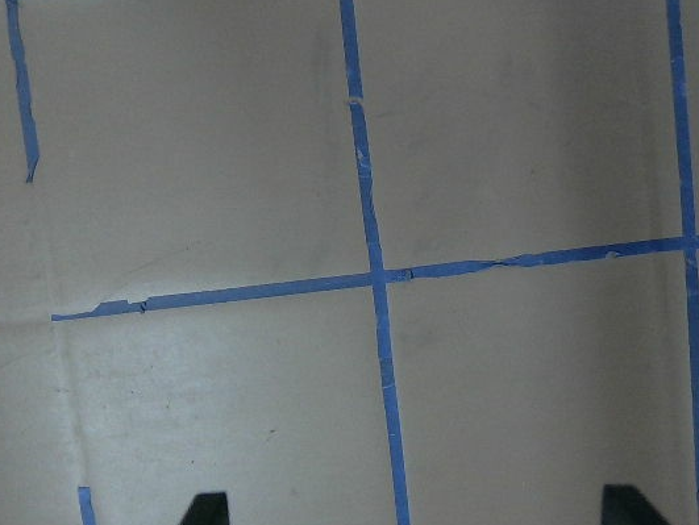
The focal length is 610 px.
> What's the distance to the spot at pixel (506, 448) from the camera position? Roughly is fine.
around 472 mm
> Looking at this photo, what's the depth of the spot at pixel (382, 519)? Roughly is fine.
around 478 mm
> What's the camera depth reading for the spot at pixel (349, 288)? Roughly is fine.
around 466 mm
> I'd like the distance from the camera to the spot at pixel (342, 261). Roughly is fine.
around 465 mm
